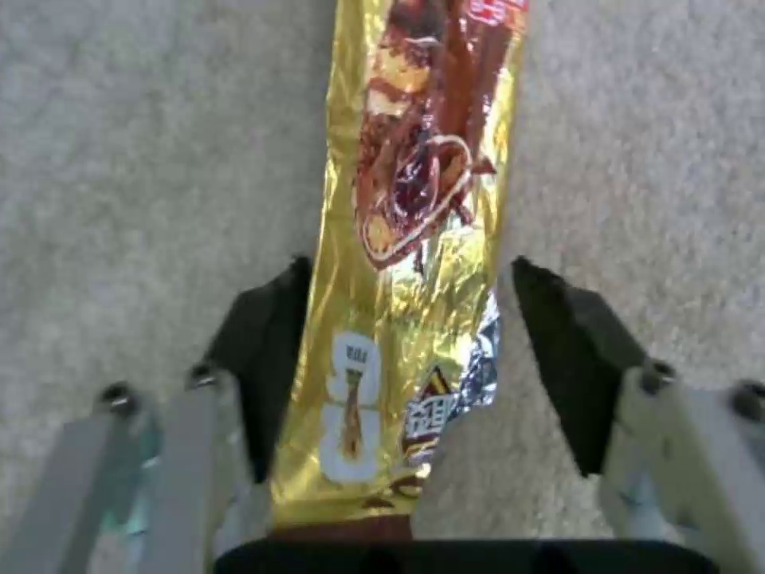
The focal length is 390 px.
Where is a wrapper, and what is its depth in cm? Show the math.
Location: (402, 332)
Opposite edges: (317, 252), (495, 277)
Size in pixels = √((495 − 317)² + (277 − 252)²) = 180 px
True size ≈ 5.8 cm
Depth = focal length × true size ÷ size in pixels = 390 × 5.8 ÷ 180 = 12.6 cm
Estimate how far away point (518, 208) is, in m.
0.150
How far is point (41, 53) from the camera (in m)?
0.125
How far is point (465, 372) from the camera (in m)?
0.121
